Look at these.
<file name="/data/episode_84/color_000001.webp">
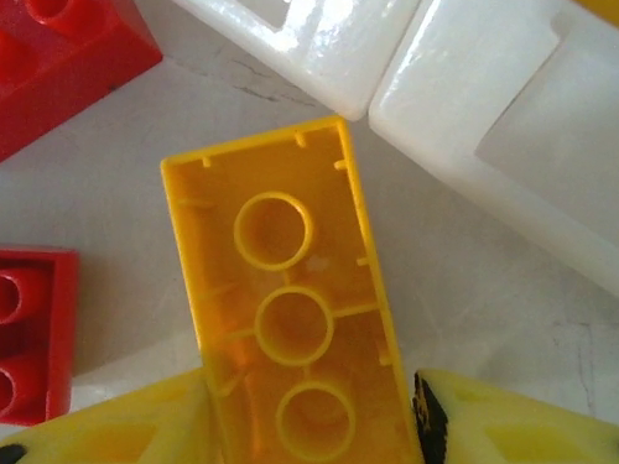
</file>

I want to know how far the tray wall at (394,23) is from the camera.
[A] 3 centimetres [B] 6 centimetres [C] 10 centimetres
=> B
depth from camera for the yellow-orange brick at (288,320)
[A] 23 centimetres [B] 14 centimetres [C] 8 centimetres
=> C
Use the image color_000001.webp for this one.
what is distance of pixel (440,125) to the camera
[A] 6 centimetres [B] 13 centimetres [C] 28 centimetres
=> A
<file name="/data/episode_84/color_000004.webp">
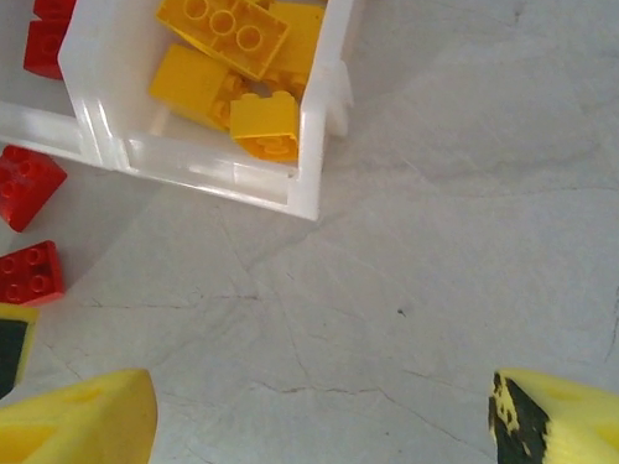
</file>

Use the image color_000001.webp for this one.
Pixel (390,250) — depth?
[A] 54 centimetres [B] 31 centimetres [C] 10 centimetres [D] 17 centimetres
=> C
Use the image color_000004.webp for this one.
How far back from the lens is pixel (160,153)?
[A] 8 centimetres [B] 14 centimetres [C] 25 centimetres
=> C
